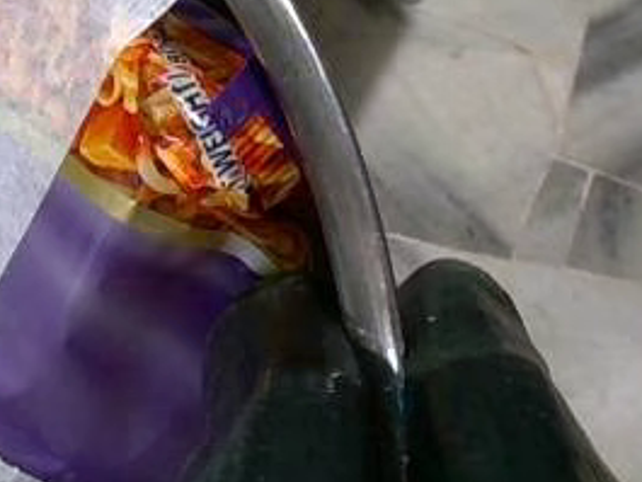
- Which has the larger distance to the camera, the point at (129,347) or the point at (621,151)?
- the point at (621,151)
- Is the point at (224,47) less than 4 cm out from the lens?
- nope
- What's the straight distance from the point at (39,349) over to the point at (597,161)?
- 99.9 cm
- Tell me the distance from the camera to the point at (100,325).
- 10.7 cm
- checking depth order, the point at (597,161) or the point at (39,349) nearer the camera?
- the point at (39,349)
